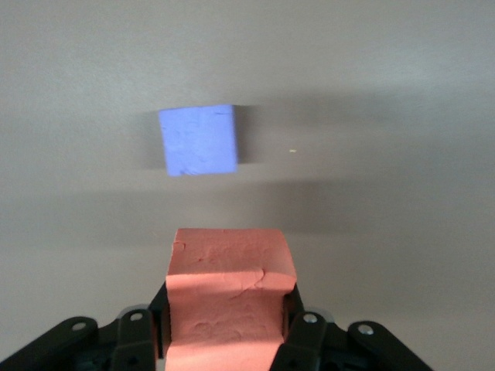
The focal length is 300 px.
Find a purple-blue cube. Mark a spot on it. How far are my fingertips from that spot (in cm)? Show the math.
Where the fingertips would meet: pixel (231, 302), depth ~ 16.4 cm
Purple-blue cube: pixel (199, 139), depth ~ 25.7 cm
Ahead = object depth - fingertip depth = 25.7 - 16.4 = 9.3 cm
Right of the fingertips ~ -3.3 cm
Down from the fingertips ~ -10.5 cm
Straight-line distance = sqrt(ahead**2 + right**2 + down**2) = sqrt(9.3**2 + (-3.3)**2 + (-10.5)**2) = 14.4 cm
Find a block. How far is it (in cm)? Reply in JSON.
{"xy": [228, 297], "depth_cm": 13.6}
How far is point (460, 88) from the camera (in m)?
0.305
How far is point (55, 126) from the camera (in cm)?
30.6
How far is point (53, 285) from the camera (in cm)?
35.9
